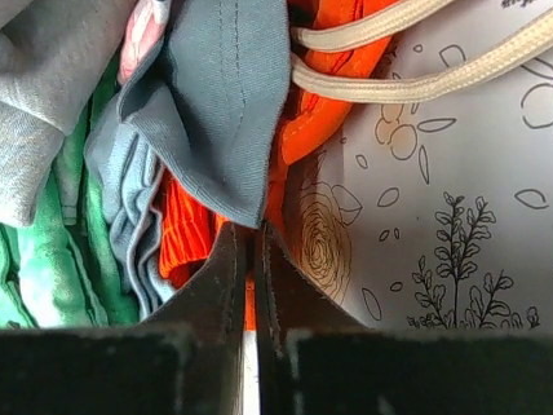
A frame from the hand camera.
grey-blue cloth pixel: (x=216, y=60)
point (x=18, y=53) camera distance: 0.188 m
